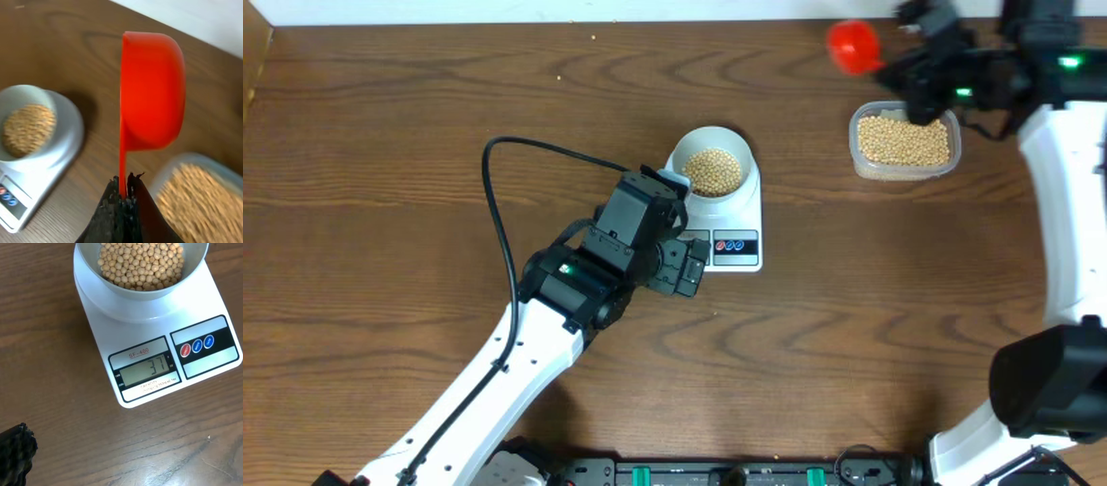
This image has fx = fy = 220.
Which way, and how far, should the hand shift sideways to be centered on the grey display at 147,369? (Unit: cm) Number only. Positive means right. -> 0.6
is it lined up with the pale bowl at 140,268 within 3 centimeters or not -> no
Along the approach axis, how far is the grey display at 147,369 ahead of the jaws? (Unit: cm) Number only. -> 14.9
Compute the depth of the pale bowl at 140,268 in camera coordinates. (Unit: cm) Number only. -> 22.4
